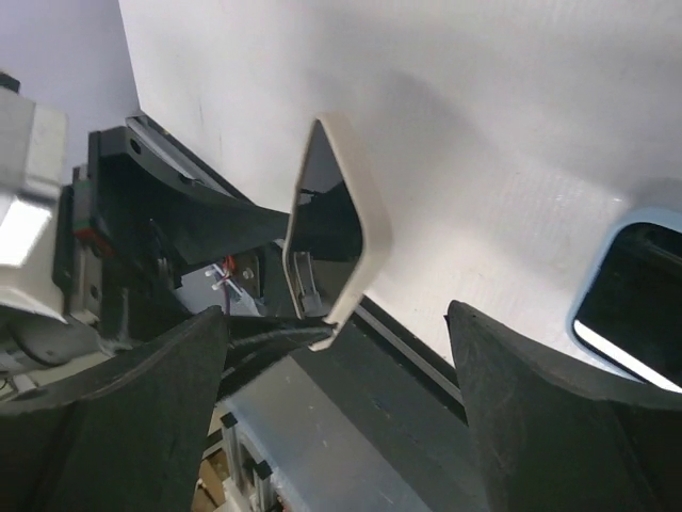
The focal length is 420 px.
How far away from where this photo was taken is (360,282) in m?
0.17

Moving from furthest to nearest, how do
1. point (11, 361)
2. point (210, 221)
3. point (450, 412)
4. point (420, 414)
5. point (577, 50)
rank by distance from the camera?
point (420, 414) → point (450, 412) → point (210, 221) → point (11, 361) → point (577, 50)

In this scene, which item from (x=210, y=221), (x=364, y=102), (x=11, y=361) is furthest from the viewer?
(x=364, y=102)

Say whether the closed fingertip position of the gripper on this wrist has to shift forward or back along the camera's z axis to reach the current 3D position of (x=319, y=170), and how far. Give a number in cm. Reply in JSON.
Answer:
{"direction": "forward", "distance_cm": 3.9}

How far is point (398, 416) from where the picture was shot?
356 millimetres

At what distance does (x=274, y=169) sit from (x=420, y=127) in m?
0.17

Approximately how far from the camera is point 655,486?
2.17 inches

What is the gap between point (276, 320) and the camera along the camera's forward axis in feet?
0.69

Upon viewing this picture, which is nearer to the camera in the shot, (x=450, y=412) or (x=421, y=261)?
(x=421, y=261)

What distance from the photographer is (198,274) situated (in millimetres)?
656

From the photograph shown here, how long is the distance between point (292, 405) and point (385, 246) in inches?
17.49

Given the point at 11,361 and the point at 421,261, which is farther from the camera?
the point at 421,261

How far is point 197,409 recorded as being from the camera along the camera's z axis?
115 mm

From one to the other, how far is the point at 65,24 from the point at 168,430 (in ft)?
2.20

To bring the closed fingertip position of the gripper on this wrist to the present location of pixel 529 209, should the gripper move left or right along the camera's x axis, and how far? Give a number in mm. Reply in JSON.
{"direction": "right", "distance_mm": 93}

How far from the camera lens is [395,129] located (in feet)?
0.82

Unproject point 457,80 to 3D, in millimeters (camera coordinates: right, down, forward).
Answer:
(58, -91, 207)

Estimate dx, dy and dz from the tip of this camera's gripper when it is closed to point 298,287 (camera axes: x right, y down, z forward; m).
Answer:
(-0.025, -0.002, 0.104)

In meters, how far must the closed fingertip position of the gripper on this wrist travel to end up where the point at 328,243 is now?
0.05

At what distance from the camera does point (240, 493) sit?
0.95 m

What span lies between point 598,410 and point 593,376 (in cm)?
2.2

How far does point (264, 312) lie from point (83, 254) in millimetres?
334

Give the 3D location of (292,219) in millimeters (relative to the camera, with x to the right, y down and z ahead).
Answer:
(-29, -25, 243)

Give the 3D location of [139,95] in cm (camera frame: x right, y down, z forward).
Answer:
(-29.7, -24.3, 60.2)

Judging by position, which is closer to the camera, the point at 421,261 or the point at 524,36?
the point at 524,36

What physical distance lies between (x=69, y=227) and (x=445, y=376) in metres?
0.24

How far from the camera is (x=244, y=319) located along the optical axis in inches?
7.73
